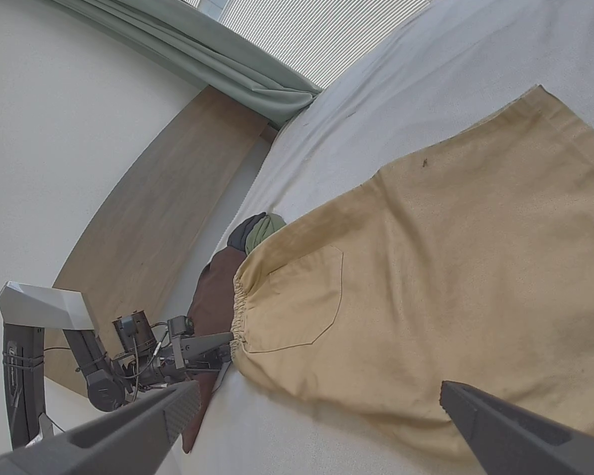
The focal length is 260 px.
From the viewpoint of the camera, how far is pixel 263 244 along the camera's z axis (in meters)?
0.365

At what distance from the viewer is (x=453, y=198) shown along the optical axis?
191 mm

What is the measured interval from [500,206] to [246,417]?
0.369 m

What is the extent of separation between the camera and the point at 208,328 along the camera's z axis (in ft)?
1.613

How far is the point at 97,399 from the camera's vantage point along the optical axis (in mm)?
295

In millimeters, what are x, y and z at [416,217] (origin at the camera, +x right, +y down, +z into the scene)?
(100, -17, 206)

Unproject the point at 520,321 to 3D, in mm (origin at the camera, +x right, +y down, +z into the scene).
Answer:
(132, 48, 117)

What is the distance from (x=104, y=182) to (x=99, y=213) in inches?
5.63

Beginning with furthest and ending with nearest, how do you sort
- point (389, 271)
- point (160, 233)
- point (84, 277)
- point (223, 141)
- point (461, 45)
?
1. point (223, 141)
2. point (160, 233)
3. point (84, 277)
4. point (461, 45)
5. point (389, 271)

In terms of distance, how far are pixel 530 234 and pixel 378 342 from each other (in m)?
0.132

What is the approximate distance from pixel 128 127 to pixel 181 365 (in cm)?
115.6

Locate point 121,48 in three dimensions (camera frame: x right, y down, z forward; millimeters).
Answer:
(-970, -1035, 1103)

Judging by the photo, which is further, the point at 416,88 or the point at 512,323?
the point at 416,88

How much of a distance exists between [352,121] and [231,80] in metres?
0.926

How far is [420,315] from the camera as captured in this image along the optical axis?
0.532 ft

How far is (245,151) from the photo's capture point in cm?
128.1

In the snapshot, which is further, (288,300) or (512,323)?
(288,300)

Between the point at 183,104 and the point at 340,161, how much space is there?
3.693ft

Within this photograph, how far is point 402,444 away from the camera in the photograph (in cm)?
13.4

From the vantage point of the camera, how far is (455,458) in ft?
0.307

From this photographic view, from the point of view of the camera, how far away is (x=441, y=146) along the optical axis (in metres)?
0.220

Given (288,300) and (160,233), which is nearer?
(288,300)

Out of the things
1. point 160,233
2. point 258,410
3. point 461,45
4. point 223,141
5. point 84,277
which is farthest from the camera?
point 223,141
